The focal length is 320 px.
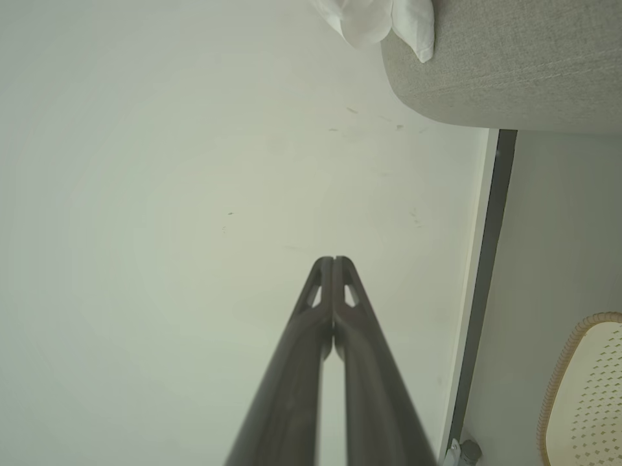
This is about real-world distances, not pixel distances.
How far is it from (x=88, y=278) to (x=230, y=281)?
29.4cm

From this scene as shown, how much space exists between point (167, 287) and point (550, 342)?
804 millimetres

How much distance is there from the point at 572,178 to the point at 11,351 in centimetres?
123.7

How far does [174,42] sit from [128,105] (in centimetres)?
13.5

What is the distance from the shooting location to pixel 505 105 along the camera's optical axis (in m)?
0.234

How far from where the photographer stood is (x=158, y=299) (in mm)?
726

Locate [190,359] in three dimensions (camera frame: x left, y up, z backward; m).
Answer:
(0.297, -0.312, -0.786)

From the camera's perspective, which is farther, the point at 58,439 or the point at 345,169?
the point at 58,439

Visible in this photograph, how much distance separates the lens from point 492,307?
0.733m

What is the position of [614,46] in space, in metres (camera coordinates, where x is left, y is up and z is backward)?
(-0.134, 0.084, -0.126)

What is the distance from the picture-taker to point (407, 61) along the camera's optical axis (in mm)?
331

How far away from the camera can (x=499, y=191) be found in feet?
2.158

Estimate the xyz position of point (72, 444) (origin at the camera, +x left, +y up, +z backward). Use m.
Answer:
(0.670, -0.591, -0.873)

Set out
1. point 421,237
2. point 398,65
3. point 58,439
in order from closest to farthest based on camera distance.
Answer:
point 398,65
point 421,237
point 58,439

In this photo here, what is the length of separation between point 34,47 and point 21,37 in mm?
23

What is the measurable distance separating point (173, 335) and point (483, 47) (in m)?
0.797

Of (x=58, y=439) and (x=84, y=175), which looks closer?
(x=84, y=175)

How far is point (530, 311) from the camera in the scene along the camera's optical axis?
60.5 centimetres

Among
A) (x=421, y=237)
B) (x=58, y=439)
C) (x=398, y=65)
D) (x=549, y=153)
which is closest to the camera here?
(x=398, y=65)

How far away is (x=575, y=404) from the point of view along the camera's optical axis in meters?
0.376

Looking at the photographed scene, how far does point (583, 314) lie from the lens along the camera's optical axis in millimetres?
476

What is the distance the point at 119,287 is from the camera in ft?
2.337
